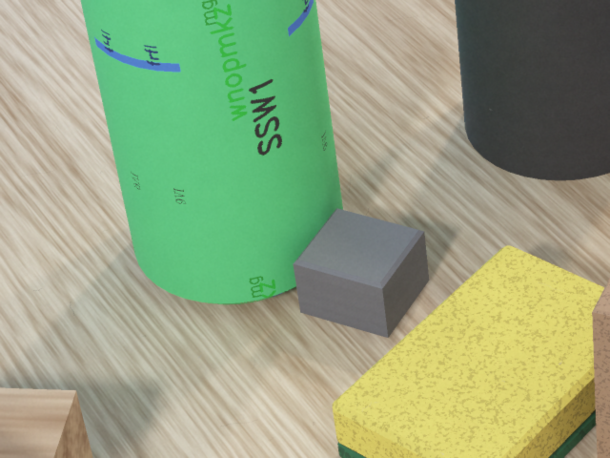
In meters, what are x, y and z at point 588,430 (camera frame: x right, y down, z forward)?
(0.091, 0.064, 0.691)

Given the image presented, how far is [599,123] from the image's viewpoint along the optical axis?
77.5 cm

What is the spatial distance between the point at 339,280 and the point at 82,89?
18.7 centimetres

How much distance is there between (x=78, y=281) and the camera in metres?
0.78

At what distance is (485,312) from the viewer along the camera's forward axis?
2.313 feet

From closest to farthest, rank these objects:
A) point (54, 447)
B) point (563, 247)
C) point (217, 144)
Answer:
1. point (54, 447)
2. point (217, 144)
3. point (563, 247)

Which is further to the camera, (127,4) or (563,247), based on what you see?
(563,247)

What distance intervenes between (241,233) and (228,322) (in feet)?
0.12

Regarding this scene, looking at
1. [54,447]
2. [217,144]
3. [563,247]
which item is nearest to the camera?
[54,447]

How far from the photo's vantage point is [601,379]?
0.64 metres

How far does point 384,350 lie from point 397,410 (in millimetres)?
59

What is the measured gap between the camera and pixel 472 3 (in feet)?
2.50

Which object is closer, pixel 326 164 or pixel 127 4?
pixel 127 4

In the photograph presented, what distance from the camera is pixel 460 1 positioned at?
2.527 feet

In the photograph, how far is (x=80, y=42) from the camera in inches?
35.16

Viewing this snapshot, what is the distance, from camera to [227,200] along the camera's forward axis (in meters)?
0.72

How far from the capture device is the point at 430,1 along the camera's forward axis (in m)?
0.89

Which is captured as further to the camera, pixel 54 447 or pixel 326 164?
pixel 326 164

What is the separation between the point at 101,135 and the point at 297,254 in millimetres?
132

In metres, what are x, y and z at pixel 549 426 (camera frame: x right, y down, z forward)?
(0.076, 0.061, 0.668)

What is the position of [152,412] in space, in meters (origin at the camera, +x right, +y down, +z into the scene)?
(-0.051, 0.061, 0.722)

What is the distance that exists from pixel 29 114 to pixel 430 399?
25.4 centimetres

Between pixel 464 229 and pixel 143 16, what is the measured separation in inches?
6.35
